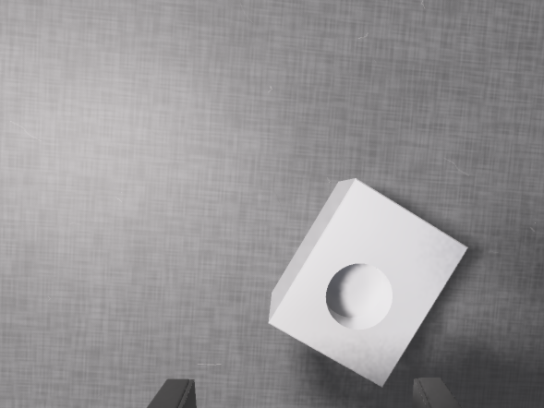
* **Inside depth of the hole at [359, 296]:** 1.5 cm
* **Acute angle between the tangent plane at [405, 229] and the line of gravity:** 90°
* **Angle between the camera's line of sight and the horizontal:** 88°
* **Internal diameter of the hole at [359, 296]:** 2.5 cm
